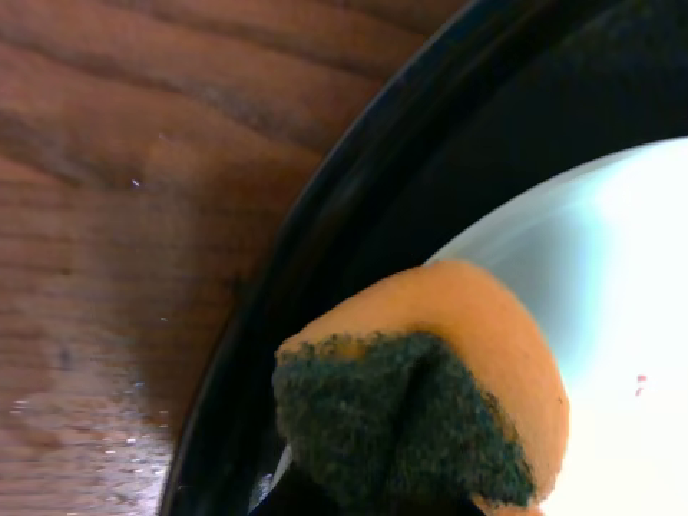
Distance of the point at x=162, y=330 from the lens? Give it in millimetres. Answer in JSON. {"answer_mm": 101}
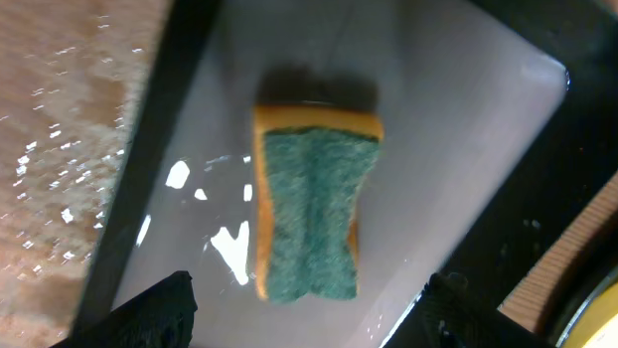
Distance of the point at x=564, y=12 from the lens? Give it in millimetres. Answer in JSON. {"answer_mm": 125}
